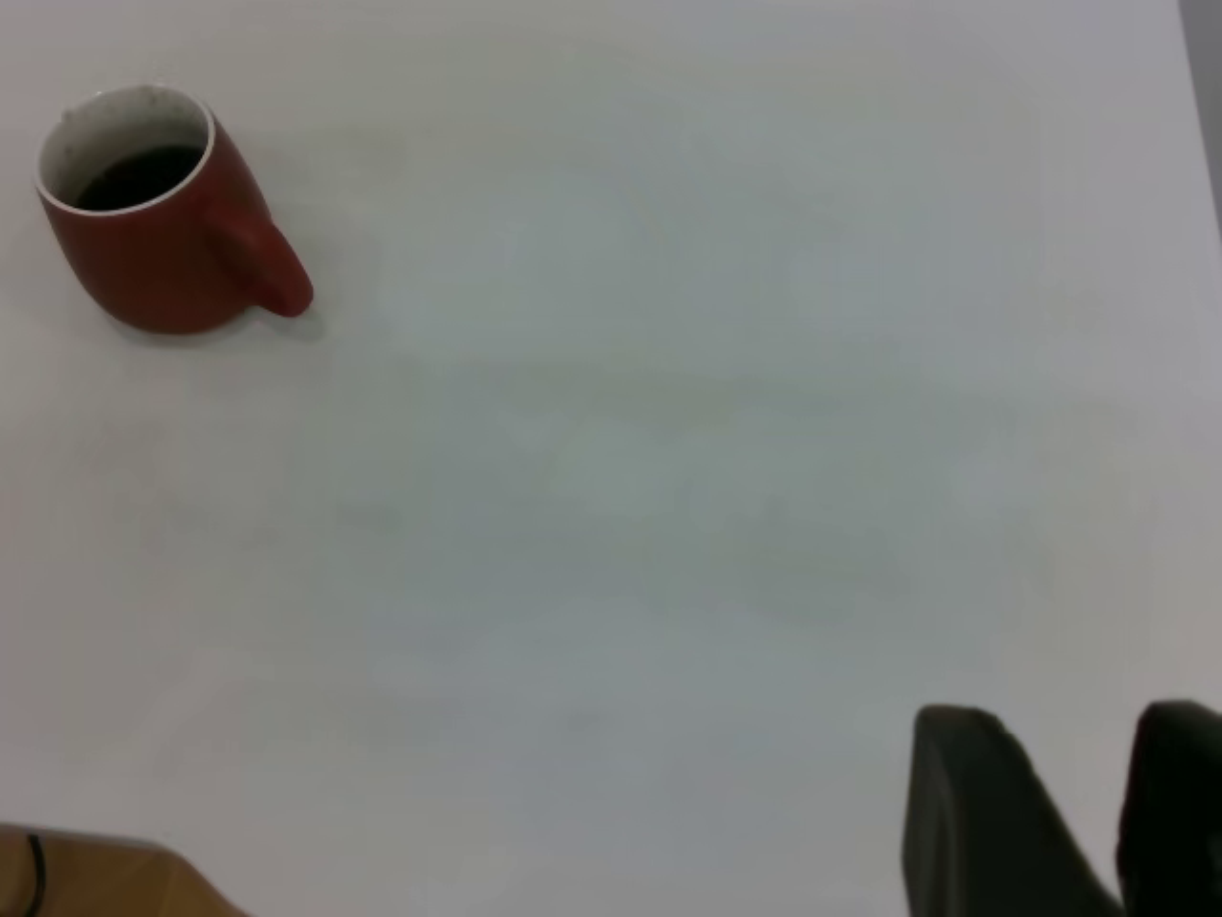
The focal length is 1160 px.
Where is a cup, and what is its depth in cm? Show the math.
Pixel: (163, 237)
Edges: (73, 272), (252, 174)
Size in the image = √((252 − 73)² + (272 − 174)²) = 204 px
Physical size ≈ 9.4 cm
Distance from the camera = focal length × physical size ÷ size in the image = 1160 × 9.4 ÷ 204 = 53.5 cm
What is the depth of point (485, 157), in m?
0.634
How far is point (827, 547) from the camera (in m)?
0.518
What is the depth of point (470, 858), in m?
0.456
